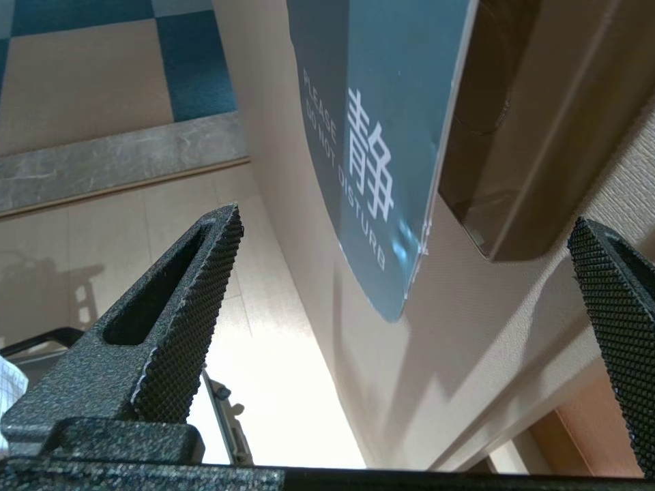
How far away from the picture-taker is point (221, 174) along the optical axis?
1284 mm

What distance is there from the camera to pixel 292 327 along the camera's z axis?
1047 millimetres

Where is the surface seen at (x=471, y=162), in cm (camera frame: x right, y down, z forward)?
(4.4, -2.5, 13.0)

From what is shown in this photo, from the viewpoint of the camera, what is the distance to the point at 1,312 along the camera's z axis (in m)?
1.065

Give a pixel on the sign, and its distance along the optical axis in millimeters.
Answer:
(377, 164), 99 millimeters

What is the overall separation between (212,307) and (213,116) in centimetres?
138.9

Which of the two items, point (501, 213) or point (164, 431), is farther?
point (501, 213)

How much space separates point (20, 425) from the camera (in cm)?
6.9

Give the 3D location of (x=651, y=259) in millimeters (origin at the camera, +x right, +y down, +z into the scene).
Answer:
(85, 4, 108)

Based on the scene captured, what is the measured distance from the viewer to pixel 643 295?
0.279 feet

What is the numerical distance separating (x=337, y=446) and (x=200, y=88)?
1.187 m

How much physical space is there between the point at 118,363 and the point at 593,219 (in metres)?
0.117

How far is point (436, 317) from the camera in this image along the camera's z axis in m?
0.250

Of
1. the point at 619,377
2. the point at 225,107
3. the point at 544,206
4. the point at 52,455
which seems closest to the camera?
the point at 52,455

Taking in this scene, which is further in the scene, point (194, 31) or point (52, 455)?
point (194, 31)

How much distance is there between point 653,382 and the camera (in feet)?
0.262

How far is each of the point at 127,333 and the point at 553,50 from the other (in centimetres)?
10.4

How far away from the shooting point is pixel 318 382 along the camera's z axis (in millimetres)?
966
